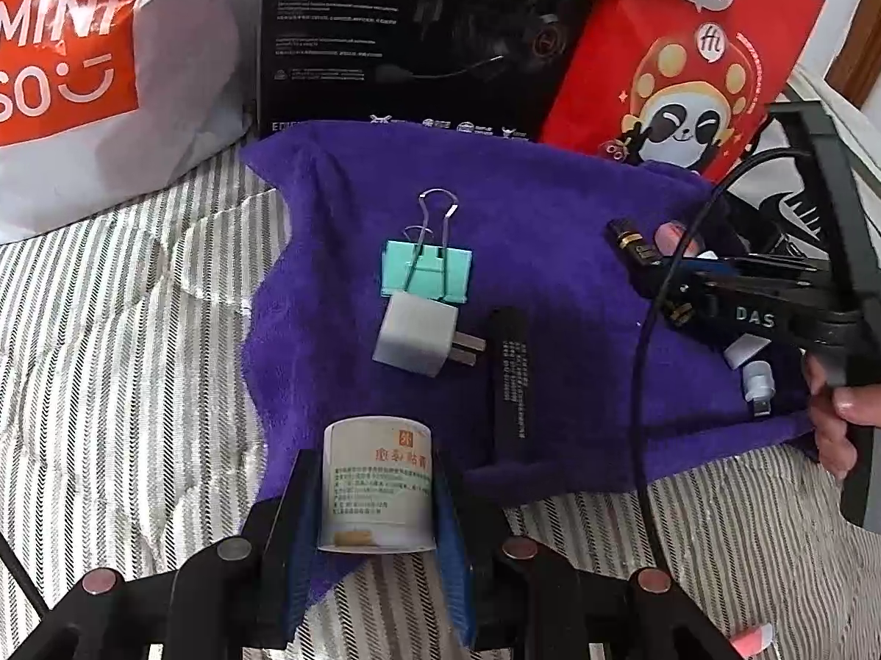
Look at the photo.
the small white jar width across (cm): 2.6
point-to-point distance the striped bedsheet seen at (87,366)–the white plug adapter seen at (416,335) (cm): 15.3
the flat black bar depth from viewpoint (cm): 18.9
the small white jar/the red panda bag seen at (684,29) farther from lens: red panda bag
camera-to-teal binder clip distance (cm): 21.3
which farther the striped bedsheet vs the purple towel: purple towel
